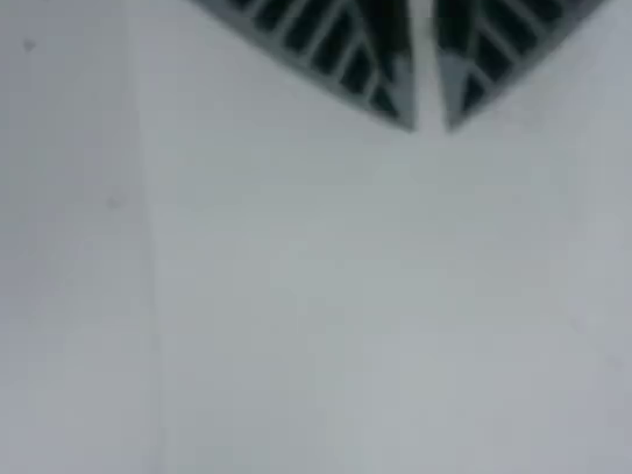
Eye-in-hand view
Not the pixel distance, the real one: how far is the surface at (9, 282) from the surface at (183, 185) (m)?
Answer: around 0.055 m
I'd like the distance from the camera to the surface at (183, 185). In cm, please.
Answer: around 15.1 cm
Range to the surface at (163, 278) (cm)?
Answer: around 15.0 cm
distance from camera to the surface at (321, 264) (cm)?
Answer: around 14.9 cm
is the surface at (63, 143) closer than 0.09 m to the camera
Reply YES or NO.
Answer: NO
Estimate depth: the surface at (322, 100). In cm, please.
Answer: around 15.1 cm
